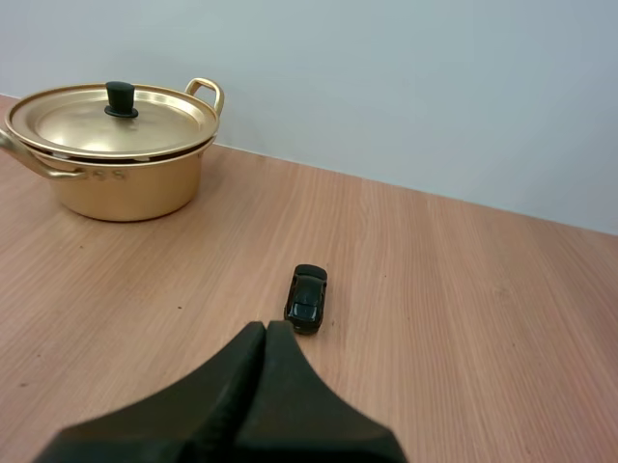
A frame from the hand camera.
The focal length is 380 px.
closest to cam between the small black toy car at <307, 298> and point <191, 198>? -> Going with the small black toy car at <307, 298>.
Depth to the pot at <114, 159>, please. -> Close to 11.1 inches.
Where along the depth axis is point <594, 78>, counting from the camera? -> Approximately 15.1 inches.
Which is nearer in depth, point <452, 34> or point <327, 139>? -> Should be point <452, 34>.
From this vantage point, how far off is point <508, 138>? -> Around 16.9 inches.
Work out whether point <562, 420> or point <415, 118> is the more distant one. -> Point <415, 118> sits farther back.
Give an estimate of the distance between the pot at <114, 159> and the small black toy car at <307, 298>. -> The distance is about 7.1 inches.
